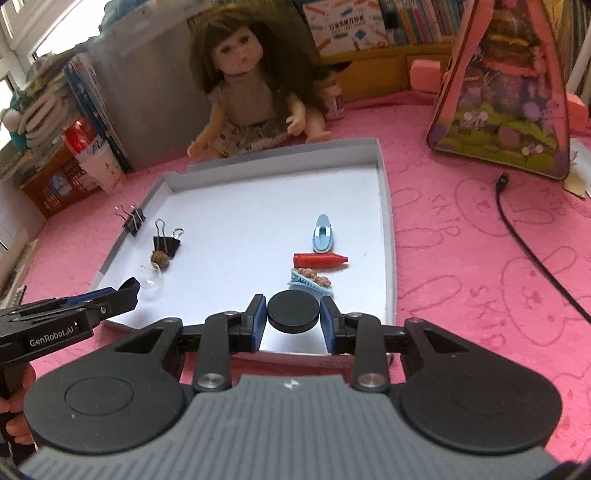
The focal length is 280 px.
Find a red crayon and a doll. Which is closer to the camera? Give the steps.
Red crayon: pixel (302, 260), depth: about 22.4 cm
Doll: pixel (257, 79), depth: about 33.1 cm
Compare the depths: 22.4 < 33.1
Closer to the camera: red crayon
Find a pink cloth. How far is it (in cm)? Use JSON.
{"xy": [464, 277], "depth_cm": 18.2}
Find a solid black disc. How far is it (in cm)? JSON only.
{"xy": [292, 310], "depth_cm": 13.4}
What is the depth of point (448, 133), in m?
0.26
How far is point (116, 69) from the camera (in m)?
0.38
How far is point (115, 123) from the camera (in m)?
0.45
